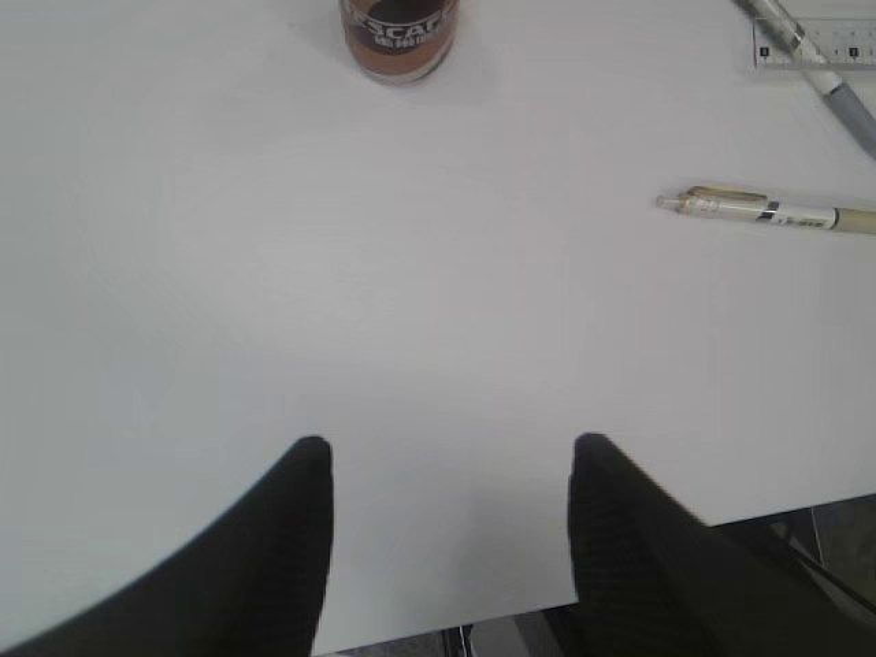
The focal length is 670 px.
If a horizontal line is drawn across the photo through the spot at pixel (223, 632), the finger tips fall above it.
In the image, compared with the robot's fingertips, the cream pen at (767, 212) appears higher.
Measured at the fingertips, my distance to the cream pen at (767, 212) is 30.8cm.
